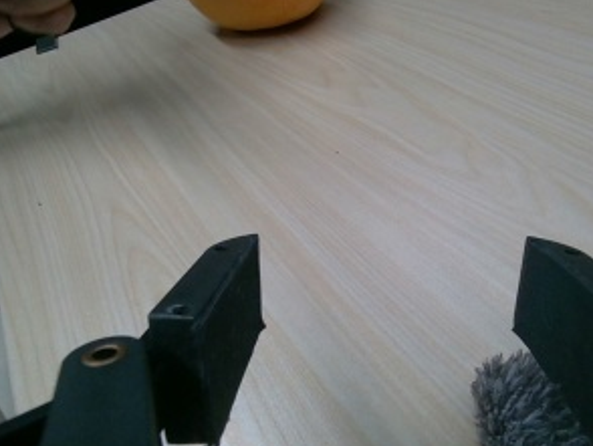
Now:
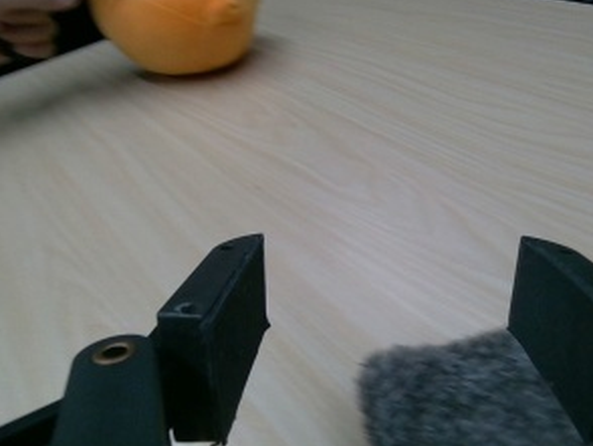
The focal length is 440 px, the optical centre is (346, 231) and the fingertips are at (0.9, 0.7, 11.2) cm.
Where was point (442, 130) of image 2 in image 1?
[551, 95]
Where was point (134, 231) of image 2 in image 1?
[203, 195]
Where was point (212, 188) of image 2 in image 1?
[287, 152]
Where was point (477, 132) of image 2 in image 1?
out of view
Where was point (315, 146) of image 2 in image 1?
[400, 109]
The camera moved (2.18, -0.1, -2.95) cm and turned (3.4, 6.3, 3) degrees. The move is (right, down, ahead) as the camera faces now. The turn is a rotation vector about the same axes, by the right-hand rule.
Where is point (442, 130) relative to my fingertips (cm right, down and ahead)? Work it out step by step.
In image 1: (551, 95)
Lens distortion: small
Without the rotation = (551, 95) rotated by (-3.4, -6.3, -3) degrees = (486, 120)
Parallax in x = 486 − 442 = 44 px
Pixels from centre = 486 − 346 = 140 px
Depth = (focal length × move right − pixels from centre × move ahead) ÷ parallax = (440 × 2.18 − 140 × (-2.95)) ÷ 44 = (959.2 − (-413)) ÷ 44 = 1372.2 ÷ 44 = 31.2 cm
Right of the camera = (x − centre x) × depth ÷ focal length = (442 − 346) × 31.2 ÷ 440 = 6.8 cm
Down from the camera = (y − centre y) × depth ÷ focal length = (130 − 231) × 31.2 ÷ 440 = -7.2 cm
Offset = (right, down, depth) − fingertips = (6.8, -7.2, 31.2) − (0.9, 0.7, 11.2) = (5.9, -7.9, 20.0) cm
Between the fingers? no
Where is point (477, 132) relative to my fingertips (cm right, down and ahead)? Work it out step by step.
In image 1: out of view, so can't triangulate
Estimated depth ≈ 30.8 cm
Right of the camera = (x − centre x) × depth ÷ focal length = (477 − 346) × 30.8 ÷ 440 = 9.2 cm
Down from the camera = (y − centre y) × depth ÷ focal length = (132 − 231) × 30.8 ÷ 440 = -6.9 cm
Offset = (right, down, depth) − fingertips = (9.2, -6.9, 30.8) − (0.9, 0.7, 11.2) = (8.3, -7.6, 19.6) cm
Between the fingers? no
